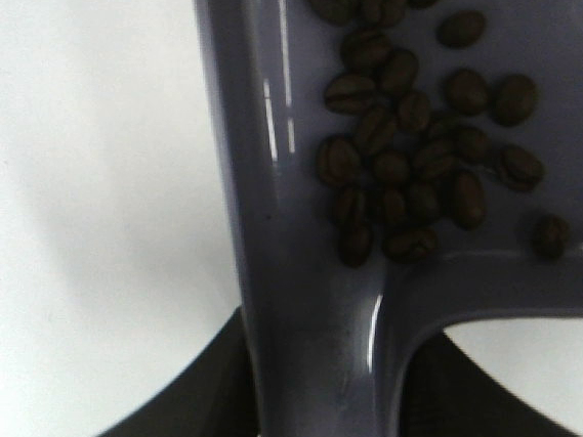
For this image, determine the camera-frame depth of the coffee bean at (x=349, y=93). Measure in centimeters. roughly 10.1 cm
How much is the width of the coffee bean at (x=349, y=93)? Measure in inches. roughly 0.4 in
